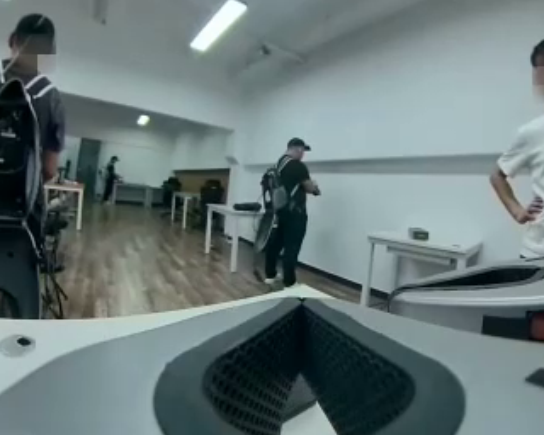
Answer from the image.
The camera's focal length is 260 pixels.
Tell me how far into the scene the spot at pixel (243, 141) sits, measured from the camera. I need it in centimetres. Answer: 465.2 cm
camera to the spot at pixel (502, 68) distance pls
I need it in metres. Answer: 1.377 m
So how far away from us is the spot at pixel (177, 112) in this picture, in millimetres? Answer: 4013 mm
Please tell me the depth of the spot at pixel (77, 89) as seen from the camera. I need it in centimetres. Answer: 310.4 cm
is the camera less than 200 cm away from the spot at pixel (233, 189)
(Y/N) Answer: N
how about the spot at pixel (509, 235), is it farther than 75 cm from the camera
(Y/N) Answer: Y
